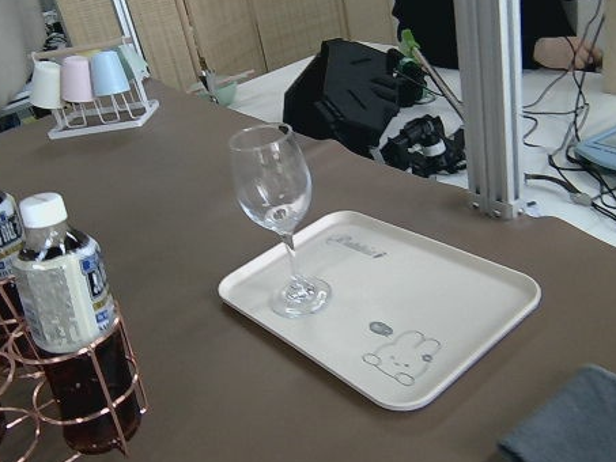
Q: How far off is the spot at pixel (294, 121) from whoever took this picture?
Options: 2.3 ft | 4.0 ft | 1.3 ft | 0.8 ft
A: 4.0 ft
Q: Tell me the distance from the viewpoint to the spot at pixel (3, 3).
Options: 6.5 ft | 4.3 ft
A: 6.5 ft
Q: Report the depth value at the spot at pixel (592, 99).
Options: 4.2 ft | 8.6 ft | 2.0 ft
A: 4.2 ft
